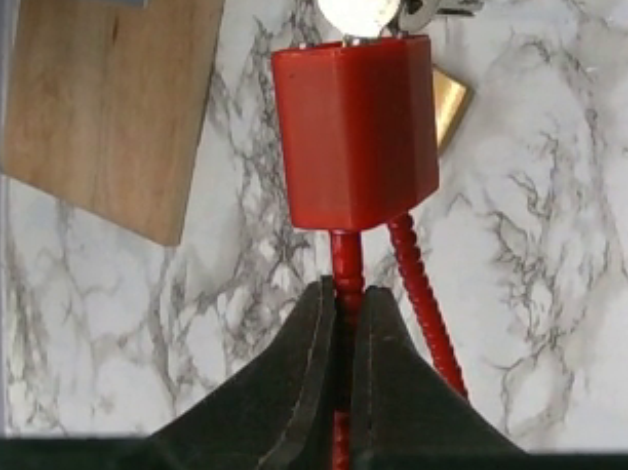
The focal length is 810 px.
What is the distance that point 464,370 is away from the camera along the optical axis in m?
0.503

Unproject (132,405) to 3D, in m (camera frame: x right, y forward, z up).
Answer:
(-0.149, 0.687, -0.141)

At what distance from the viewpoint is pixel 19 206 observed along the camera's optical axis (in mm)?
755

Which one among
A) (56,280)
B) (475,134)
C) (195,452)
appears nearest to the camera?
(195,452)

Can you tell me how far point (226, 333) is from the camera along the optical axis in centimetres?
61.9

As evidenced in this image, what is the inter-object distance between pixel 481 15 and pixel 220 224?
25.2 centimetres

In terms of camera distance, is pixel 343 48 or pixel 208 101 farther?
pixel 208 101

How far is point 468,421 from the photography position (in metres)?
0.084

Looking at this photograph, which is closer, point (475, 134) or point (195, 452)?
point (195, 452)

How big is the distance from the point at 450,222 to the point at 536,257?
0.196ft

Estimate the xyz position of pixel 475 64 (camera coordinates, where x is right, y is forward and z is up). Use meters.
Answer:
(0.099, 0.481, 0.104)

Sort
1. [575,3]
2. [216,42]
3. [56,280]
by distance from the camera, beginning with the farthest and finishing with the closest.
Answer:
1. [56,280]
2. [216,42]
3. [575,3]

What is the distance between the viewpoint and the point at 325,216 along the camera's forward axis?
135 millimetres

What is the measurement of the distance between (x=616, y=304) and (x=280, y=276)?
24.0 cm

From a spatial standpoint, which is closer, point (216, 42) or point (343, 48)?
point (343, 48)

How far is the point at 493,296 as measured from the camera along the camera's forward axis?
487mm

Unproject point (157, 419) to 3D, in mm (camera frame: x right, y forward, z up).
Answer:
(-126, 672, -149)

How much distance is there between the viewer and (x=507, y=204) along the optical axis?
0.476m

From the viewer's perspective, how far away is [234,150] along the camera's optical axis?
0.598m

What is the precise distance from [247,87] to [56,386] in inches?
13.47

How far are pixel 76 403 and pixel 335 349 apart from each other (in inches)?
26.05

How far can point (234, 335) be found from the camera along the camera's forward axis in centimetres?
61.4

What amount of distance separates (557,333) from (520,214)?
7.3 centimetres
